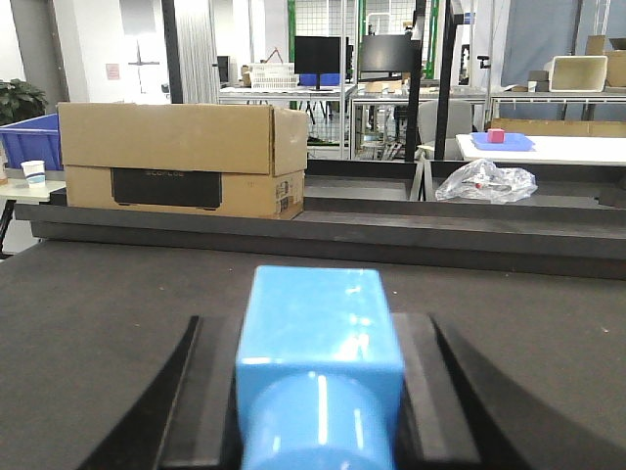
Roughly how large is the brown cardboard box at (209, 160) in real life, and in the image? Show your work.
Real size ≈ 50.6 cm
Opposite edges: (62, 156), (306, 163)
Apparent size = sqrt((306 - 62)^2 + (163 - 156)^2) = 244 px
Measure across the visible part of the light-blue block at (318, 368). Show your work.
Real size ≈ 2.9 cm
Opposite edges: (236, 368), (403, 368)
Apparent size = 403 - 236 = 167 px
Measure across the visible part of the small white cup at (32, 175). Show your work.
Real size ≈ 8.6 cm
Opposite edges: (32, 161), (32, 187)
Apparent size = 187 - 161 = 26 px
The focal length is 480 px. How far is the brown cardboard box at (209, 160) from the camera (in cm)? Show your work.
Depth = focal length * real size / apparent size = 480 * 50.6 / 244 = 99.5 cm
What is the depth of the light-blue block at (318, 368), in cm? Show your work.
Depth = focal length * real size / apparent size = 480 * 2.9 / 167 = 8.3 cm
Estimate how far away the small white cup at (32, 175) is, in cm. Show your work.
Depth = focal length * real size / apparent size = 480 * 8.6 / 26 = 158.8 cm
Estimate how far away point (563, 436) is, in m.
0.071
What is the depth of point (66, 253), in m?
1.001
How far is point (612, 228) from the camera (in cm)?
101.3
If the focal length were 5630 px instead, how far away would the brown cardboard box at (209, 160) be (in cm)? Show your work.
Depth = focal length * real size / apparent size = 5630 * 50.6 / 244 = 1167.5 cm
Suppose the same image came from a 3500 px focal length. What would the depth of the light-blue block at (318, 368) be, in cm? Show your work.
Depth = focal length * real size / apparent size = 3500 * 2.9 / 167 = 60.8 cm
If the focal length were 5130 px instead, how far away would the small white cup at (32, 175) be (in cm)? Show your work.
Depth = focal length * real size / apparent size = 5130 * 8.6 / 26 = 1696.8 cm
